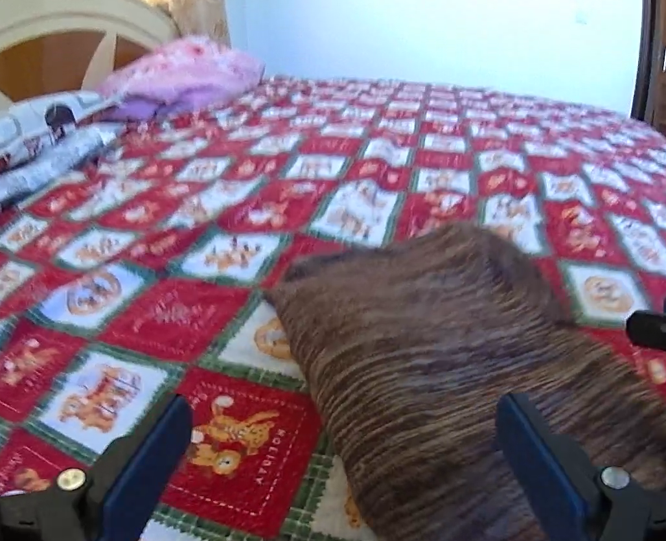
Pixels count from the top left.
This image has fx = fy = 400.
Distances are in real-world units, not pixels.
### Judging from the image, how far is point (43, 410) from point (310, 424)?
186 mm.

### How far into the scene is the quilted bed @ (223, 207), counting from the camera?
461 mm.

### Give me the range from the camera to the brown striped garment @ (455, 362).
197 mm.

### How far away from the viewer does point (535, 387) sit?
197 mm.

